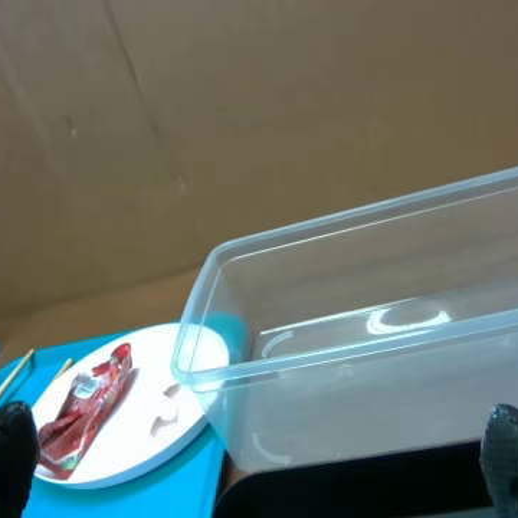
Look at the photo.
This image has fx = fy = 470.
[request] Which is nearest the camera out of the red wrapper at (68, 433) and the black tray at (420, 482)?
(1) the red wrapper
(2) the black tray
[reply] 2
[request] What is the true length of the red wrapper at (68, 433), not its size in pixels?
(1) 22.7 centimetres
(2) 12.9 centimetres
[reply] 2
